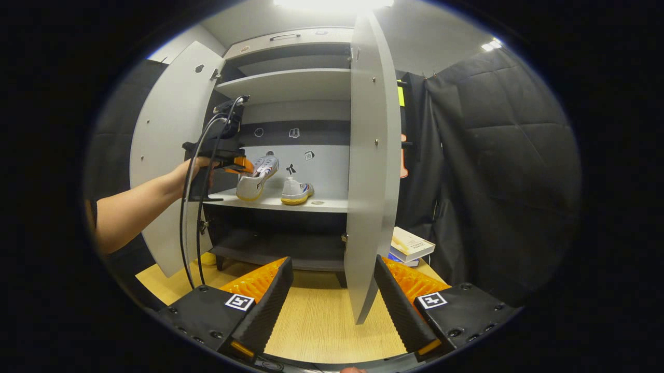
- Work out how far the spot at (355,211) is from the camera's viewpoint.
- 309 millimetres.
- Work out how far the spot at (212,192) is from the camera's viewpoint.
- 480 millimetres.
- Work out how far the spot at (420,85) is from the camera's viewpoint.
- 836 millimetres.
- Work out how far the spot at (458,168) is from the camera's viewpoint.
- 706 millimetres.
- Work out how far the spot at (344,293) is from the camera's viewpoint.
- 420 millimetres.
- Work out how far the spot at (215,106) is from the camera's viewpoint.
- 399 millimetres.
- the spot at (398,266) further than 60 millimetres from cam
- Yes.
